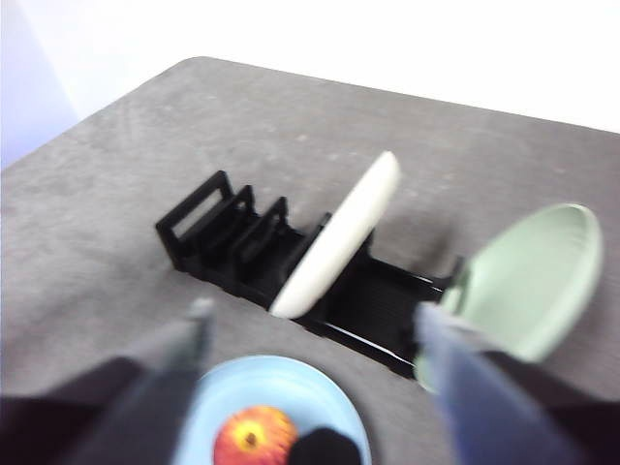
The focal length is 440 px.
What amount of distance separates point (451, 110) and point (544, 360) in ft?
1.55

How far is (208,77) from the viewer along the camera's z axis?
936 millimetres

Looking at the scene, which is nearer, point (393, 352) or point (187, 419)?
point (187, 419)

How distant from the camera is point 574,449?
0.06 meters

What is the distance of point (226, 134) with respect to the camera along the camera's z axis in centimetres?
77.0

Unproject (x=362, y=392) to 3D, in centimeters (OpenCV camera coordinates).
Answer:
(4.4, 15.8, 42.7)

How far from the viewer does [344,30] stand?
80.5 centimetres

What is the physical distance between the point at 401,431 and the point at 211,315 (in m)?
0.24

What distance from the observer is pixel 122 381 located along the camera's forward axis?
0.274ft

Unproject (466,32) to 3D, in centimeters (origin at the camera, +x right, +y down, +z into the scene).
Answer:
(23.7, -31.7, 69.9)

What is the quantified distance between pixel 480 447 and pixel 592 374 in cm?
41.4

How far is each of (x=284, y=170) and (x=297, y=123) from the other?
13.6 cm

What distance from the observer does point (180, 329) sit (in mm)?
107

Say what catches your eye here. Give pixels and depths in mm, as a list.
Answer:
- apple (254,436): 340 mm
- blue plate (320,402): 415 mm

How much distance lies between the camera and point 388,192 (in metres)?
0.38

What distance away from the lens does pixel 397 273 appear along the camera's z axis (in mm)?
505

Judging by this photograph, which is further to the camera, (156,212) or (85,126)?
(85,126)

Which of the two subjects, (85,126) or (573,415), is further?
(85,126)
